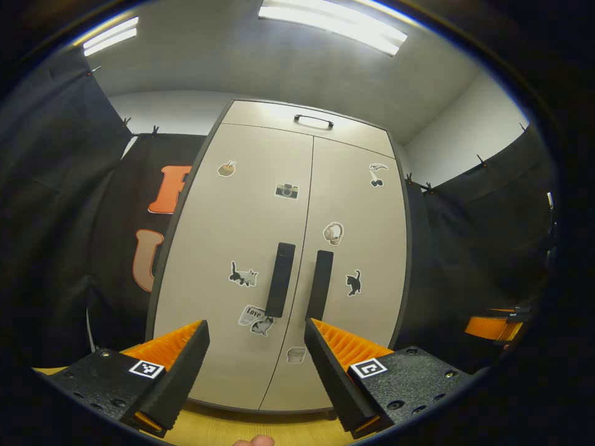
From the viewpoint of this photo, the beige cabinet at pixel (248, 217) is 357 mm away.
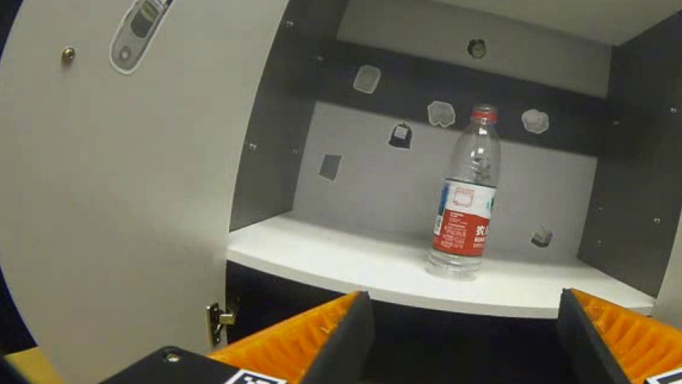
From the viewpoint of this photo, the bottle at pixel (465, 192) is 400 mm away.
